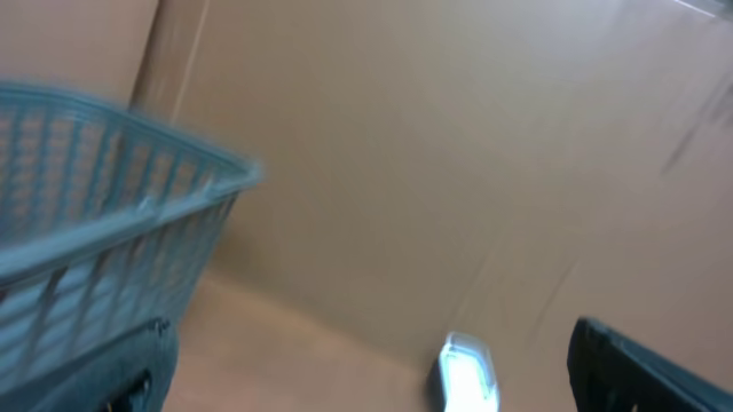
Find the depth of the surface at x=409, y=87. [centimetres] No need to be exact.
~63 cm.
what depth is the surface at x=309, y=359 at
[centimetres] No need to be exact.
~60 cm.
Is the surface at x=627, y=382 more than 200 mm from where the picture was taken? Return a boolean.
False
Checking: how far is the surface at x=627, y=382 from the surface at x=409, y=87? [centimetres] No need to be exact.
~61 cm.
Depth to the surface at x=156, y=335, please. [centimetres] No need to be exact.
~9 cm.
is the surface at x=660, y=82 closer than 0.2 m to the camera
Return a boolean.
False
